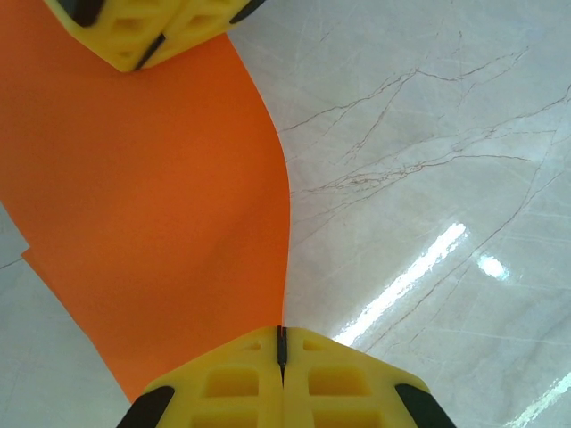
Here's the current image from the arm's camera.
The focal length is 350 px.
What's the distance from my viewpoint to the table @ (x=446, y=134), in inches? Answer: 5.4 in.
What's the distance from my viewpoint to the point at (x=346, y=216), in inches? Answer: 5.3 in.
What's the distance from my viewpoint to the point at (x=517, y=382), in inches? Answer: 5.5 in.
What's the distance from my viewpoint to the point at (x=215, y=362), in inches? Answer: 2.8 in.
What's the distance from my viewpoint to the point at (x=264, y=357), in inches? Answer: 2.9 in.
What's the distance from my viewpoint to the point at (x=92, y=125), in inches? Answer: 4.8 in.
